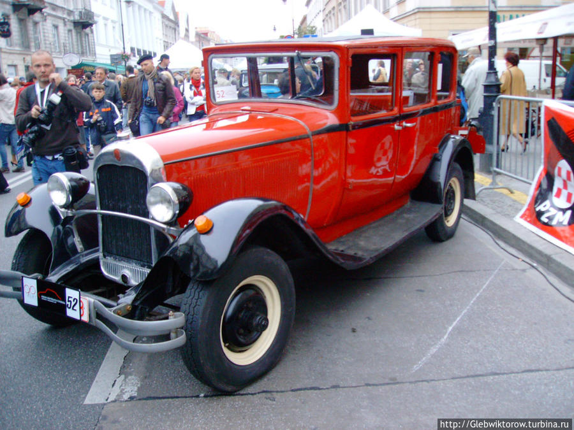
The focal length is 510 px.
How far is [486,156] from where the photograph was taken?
715 centimetres

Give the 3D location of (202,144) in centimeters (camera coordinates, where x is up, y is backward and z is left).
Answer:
(40, -288, 48)

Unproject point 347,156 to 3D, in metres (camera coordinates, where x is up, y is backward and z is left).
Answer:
(0.42, -3.65, -0.44)

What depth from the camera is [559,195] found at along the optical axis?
14.9 feet

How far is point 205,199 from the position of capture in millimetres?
2896

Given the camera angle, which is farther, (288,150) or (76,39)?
(76,39)

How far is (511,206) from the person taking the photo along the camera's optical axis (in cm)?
563

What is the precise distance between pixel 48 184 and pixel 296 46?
75.6 inches

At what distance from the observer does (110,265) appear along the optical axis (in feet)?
9.92

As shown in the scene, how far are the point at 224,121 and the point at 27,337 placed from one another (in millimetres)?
1899

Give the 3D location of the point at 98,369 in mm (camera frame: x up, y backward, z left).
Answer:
(-885, -2914, 1077)

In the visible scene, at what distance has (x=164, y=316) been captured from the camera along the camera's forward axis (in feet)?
8.49

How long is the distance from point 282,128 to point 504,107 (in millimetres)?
3746

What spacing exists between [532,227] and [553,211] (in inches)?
10.6

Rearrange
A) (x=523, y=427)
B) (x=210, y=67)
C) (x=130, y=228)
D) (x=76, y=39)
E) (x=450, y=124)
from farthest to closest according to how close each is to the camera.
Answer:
(x=76, y=39)
(x=450, y=124)
(x=210, y=67)
(x=130, y=228)
(x=523, y=427)

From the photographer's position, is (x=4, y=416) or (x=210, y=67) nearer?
(x=4, y=416)

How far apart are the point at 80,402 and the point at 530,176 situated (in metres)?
4.99

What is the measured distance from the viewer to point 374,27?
42.1 feet

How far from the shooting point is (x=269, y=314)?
2.84 metres

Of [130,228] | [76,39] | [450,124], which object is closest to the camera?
[130,228]

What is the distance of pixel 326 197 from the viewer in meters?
3.60

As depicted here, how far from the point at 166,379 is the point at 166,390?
107 millimetres

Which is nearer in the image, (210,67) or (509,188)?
(210,67)
